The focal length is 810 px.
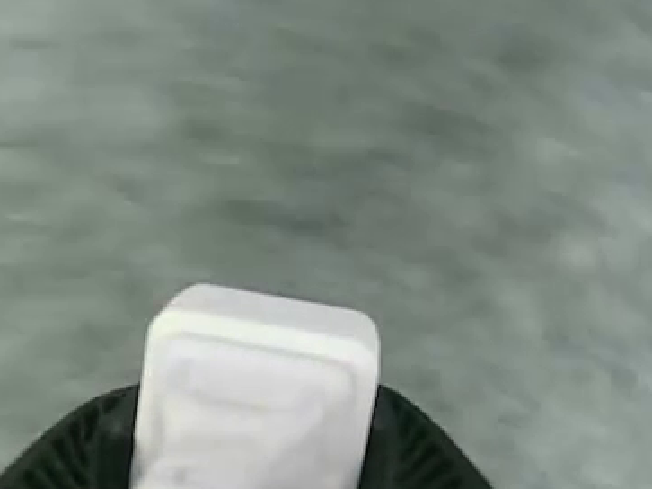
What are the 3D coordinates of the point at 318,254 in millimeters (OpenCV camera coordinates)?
(-2, 2, 173)

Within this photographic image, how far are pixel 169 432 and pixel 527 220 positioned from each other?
10.0 cm

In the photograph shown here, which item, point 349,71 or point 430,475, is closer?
point 430,475

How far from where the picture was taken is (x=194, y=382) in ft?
0.370

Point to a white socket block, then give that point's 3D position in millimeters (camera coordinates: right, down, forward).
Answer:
(264, 346), at (-8, 14, 113)

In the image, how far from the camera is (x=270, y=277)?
0.566 ft

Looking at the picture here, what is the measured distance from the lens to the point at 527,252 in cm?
18.1

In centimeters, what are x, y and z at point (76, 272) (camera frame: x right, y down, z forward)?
(-5.2, 0.6, 16.6)

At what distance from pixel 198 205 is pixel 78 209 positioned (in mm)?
24

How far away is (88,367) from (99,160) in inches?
1.75

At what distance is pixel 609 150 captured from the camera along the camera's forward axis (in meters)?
0.178

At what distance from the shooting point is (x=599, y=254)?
18.3cm

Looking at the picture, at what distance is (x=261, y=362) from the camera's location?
0.368 ft

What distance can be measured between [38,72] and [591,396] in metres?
0.139

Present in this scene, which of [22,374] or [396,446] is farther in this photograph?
[22,374]

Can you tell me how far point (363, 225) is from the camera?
173 millimetres

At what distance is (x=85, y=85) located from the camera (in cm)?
15.8
